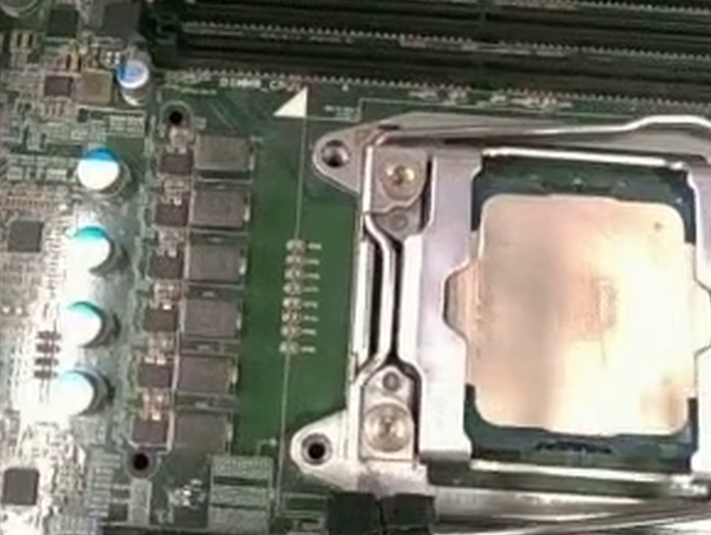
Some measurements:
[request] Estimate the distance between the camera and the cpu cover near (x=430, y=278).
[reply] Estimated at 7.2 in.
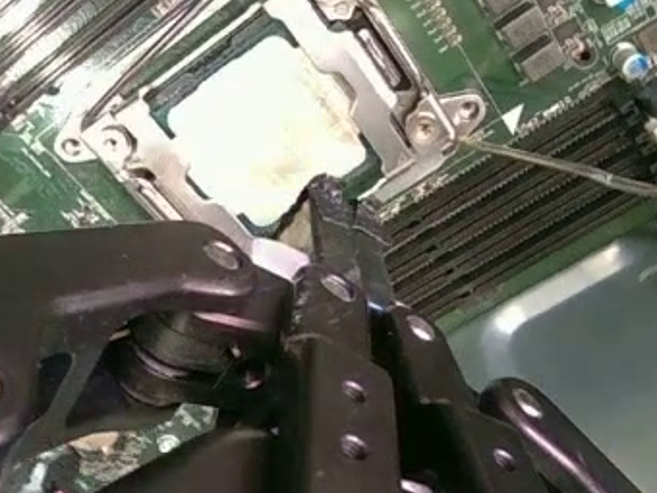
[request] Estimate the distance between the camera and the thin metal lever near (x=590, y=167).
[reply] Estimated at 8.6 in.
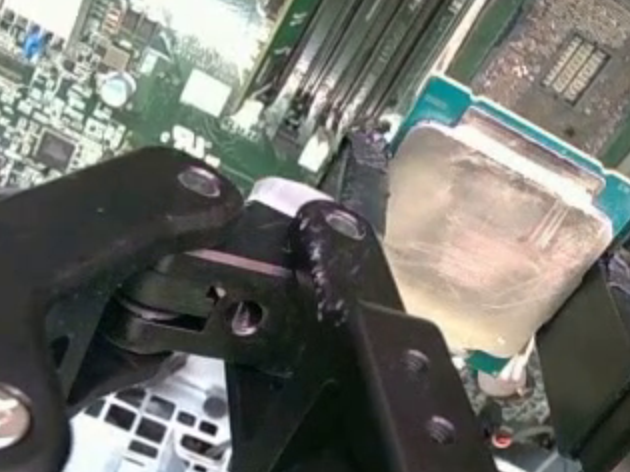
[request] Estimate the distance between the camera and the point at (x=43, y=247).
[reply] Estimated at 3.3 in.
